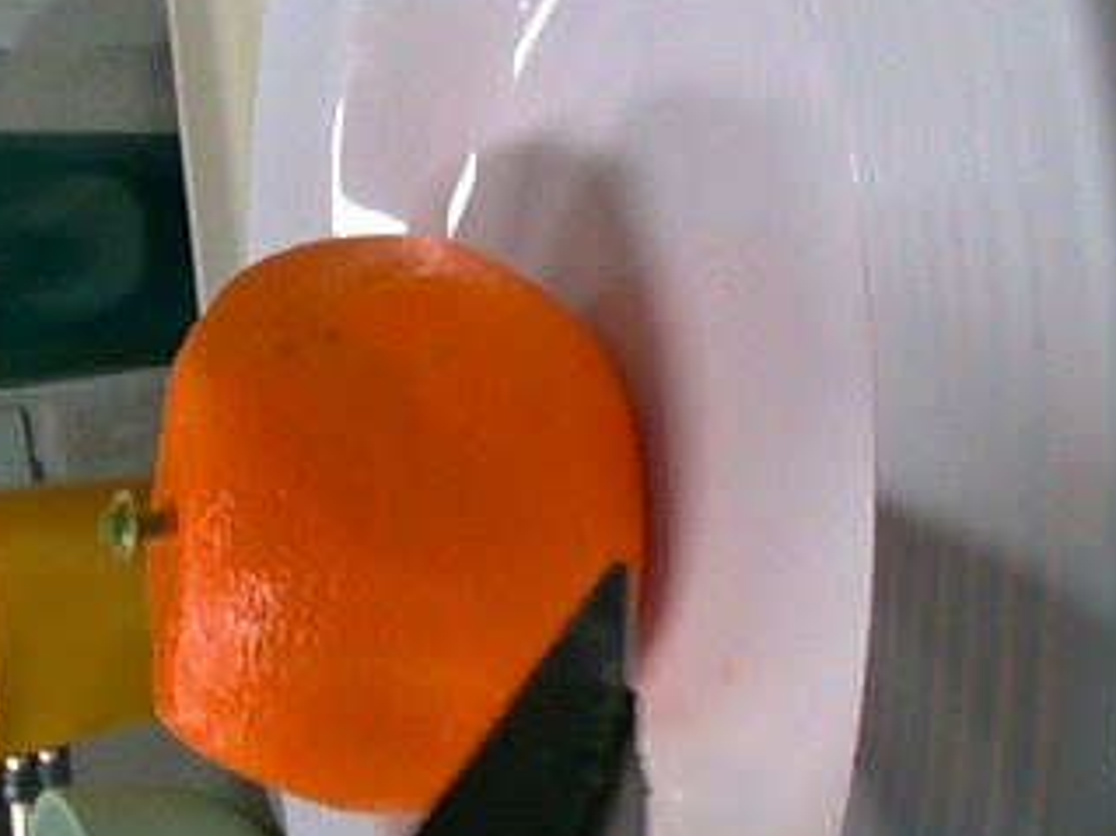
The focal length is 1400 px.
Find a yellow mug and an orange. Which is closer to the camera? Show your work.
Yellow mug: pixel (43, 613), depth ≈ 34.5 cm
Orange: pixel (400, 484), depth ≈ 16.0 cm
Depths: 16.0 < 34.5
Closer: orange
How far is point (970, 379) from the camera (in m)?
0.08
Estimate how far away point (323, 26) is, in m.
0.23
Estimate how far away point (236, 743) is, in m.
0.16
